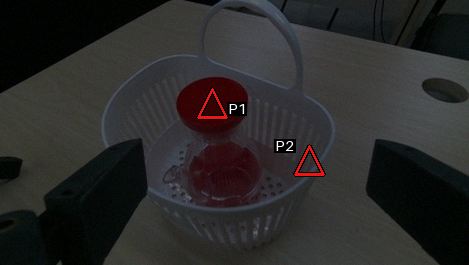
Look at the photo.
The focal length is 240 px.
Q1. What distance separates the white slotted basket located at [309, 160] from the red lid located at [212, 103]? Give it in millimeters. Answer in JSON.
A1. {"value_mm": 95}

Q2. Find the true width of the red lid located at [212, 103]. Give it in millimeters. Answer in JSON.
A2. {"value_mm": 42}

